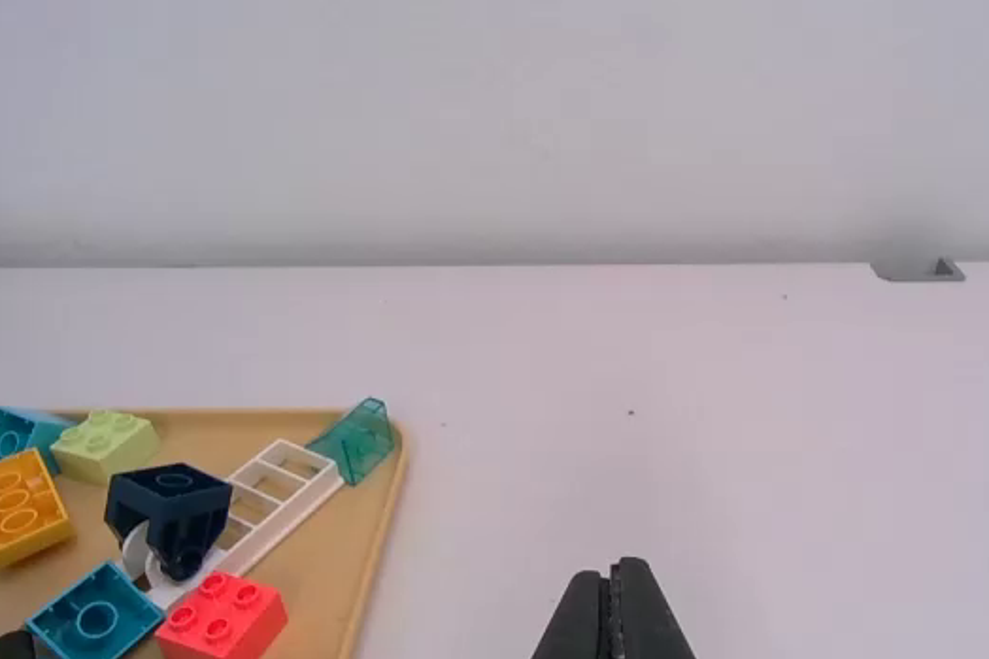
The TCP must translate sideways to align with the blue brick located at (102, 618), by 7.6 inches to the left.
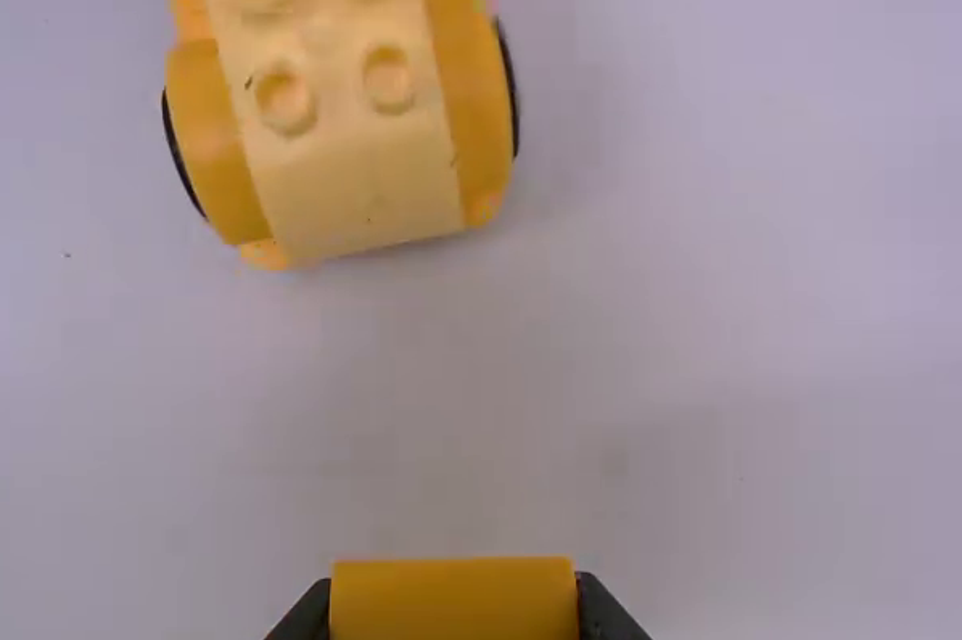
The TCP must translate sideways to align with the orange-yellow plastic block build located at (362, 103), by 0.5 inches to the left.
